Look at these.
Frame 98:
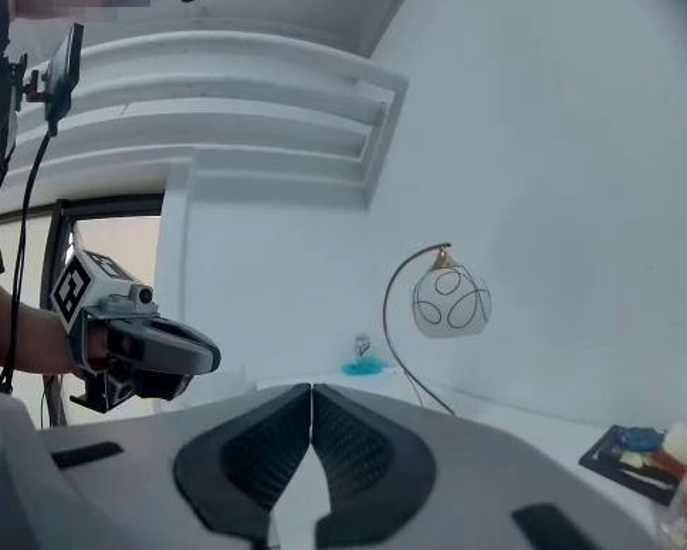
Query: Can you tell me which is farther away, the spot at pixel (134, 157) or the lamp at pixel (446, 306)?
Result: spot at pixel (134, 157)
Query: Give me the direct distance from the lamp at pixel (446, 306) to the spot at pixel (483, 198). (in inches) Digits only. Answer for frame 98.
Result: 17.7
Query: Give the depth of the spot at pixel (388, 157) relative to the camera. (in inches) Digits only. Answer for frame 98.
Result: 37.6
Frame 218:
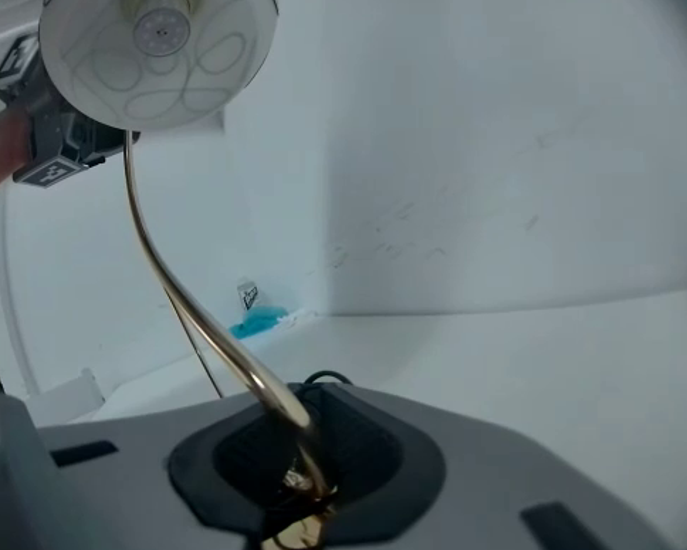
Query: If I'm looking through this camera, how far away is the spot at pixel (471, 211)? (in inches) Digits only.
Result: 10.2
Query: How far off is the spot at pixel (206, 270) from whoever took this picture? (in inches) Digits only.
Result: 23.7
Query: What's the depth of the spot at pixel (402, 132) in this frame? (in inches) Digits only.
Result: 11.3
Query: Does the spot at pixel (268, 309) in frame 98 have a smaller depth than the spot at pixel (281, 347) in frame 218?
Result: No
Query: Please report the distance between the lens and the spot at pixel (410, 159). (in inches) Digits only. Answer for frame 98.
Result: 32.4
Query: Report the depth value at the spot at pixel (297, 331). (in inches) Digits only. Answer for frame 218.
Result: 18.9
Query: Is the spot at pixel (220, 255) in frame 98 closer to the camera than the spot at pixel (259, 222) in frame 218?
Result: No
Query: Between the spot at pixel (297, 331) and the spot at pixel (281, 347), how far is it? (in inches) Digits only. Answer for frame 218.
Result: 2.9
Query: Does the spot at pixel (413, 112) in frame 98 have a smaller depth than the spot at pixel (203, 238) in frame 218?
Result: No
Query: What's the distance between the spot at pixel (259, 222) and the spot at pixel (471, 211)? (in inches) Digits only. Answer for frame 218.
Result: 23.7
